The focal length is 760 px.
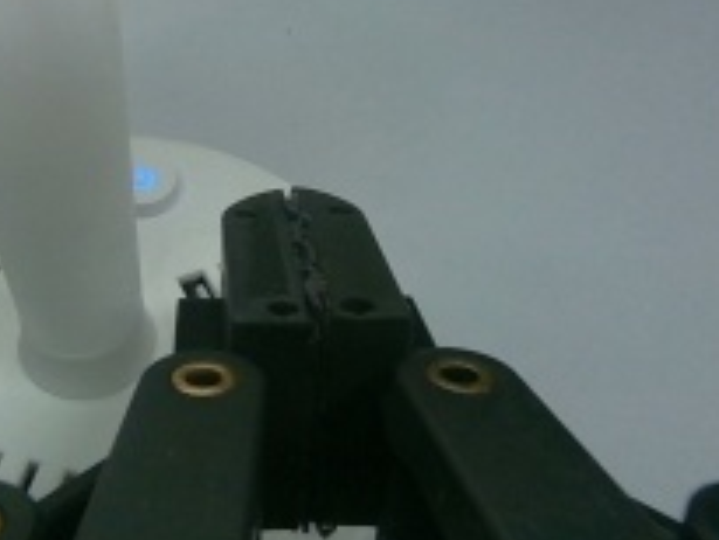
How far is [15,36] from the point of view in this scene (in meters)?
0.073

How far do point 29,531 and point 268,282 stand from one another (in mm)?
41

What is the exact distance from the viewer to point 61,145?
8.6 centimetres

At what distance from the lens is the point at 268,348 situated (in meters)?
0.080

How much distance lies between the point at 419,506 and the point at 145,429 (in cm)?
2.8

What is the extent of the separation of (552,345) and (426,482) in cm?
12.1

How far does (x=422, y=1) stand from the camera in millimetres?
273

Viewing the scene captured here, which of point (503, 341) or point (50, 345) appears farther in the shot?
point (503, 341)

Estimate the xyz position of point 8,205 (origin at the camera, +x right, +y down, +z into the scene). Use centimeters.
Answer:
(-4.5, -0.8, 9.2)

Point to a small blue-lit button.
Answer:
(149,180)

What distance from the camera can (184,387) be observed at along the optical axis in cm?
7.2

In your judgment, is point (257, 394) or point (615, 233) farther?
point (615, 233)

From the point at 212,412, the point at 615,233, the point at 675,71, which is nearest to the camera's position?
the point at 212,412

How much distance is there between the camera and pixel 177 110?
0.217m

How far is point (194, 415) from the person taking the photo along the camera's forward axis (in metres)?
0.068

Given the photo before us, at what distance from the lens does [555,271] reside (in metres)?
0.201

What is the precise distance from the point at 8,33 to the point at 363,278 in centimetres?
4.7

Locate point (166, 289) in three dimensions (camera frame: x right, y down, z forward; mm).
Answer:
(-36, 4, 141)
